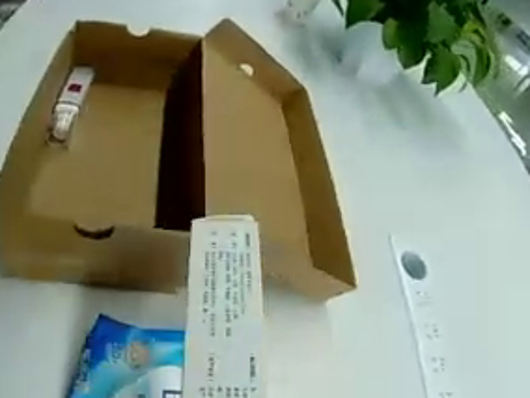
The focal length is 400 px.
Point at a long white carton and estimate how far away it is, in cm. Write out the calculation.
Pixel: (221, 367)
Endpoints: (183, 369), (264, 369)
Size in the image = 264 - 183 = 81 px
Actual size ~ 2.5 cm
Distance from the camera = focal length * actual size / size in the image = 400 * 2.5 / 81 = 12.3 cm
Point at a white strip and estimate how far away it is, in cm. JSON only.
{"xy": [430, 376], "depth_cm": 37.6}
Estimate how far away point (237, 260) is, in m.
0.149
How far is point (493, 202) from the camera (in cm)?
62.1
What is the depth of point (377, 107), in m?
0.638
